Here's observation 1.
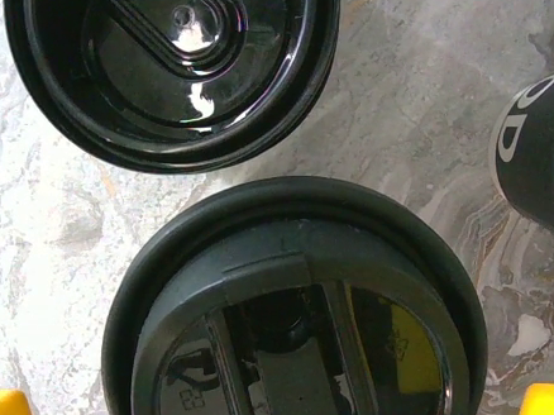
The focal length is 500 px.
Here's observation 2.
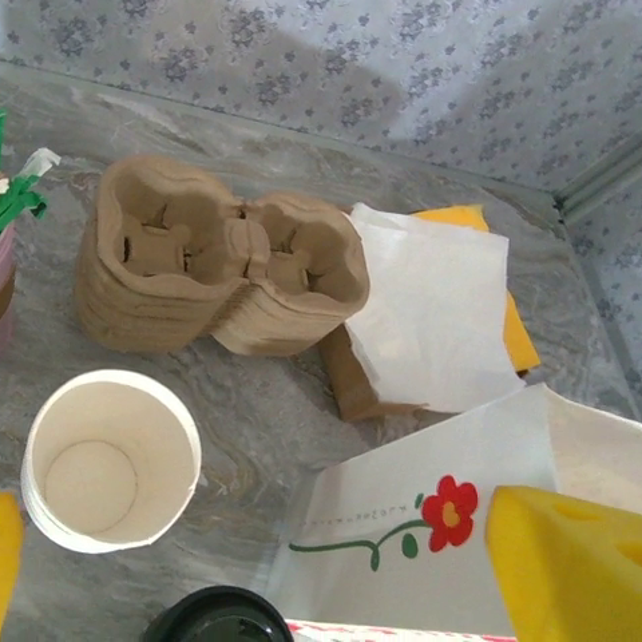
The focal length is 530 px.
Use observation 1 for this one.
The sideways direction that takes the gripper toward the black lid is left.
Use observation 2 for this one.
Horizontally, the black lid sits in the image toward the left.
